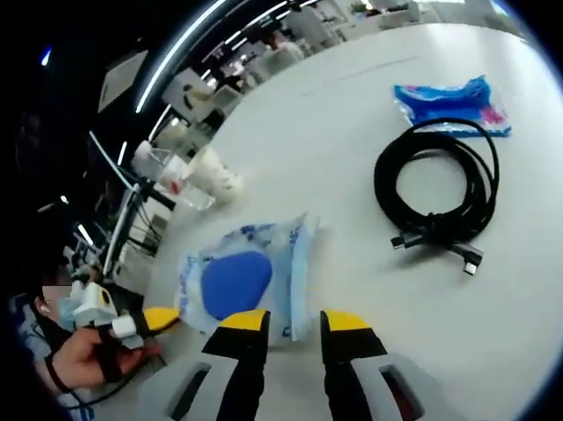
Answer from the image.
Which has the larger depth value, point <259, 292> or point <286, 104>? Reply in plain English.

Point <286, 104>.

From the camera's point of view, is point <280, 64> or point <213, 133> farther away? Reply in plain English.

Point <213, 133> is the farther one.

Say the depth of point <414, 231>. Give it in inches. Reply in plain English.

Maybe 3.6 inches.

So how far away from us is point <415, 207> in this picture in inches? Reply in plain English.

Estimated at 4.6 inches.

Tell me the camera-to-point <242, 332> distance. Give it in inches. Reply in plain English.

The camera is 2.7 inches from point <242, 332>.

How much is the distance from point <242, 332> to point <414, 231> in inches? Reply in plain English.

The distance is about 4.2 inches.

